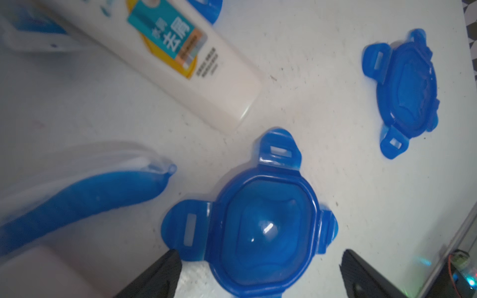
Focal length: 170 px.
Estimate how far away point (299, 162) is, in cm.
12.6
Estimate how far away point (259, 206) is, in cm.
11.4
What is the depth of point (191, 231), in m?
0.10
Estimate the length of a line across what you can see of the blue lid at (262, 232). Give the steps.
True size ≈ 8.7 cm
Edges: (225, 186), (298, 278)
Apparent size = √((298 - 225)² + (278 - 186)²) = 117 px
